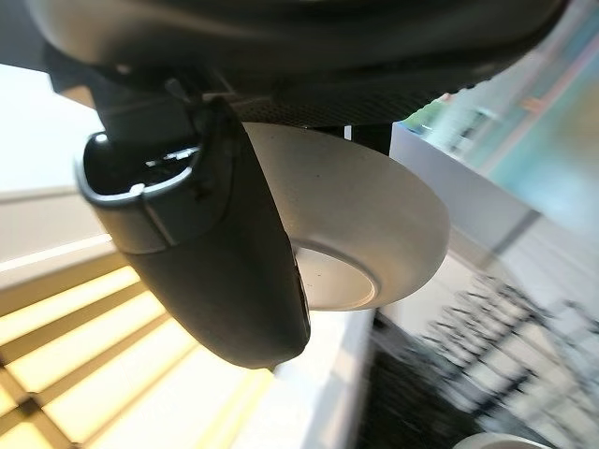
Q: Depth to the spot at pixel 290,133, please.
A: 3.3 inches
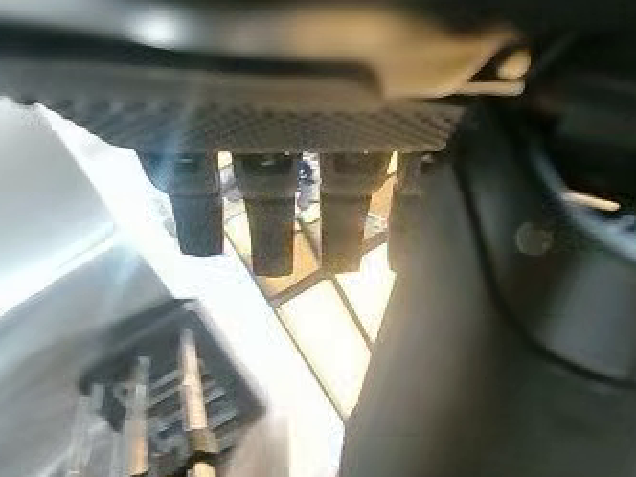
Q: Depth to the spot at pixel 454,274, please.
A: 2.4 inches
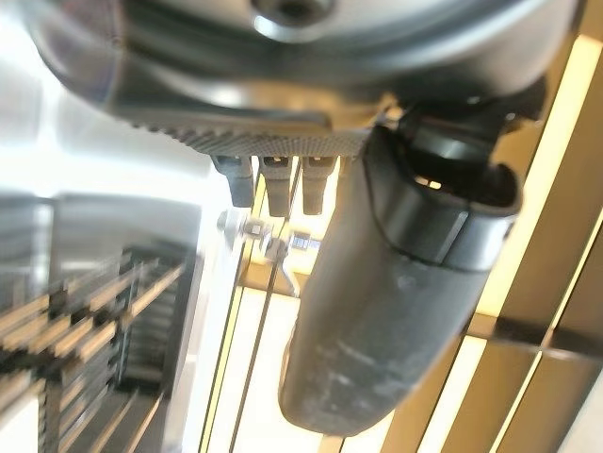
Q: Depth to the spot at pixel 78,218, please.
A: 14.4 inches
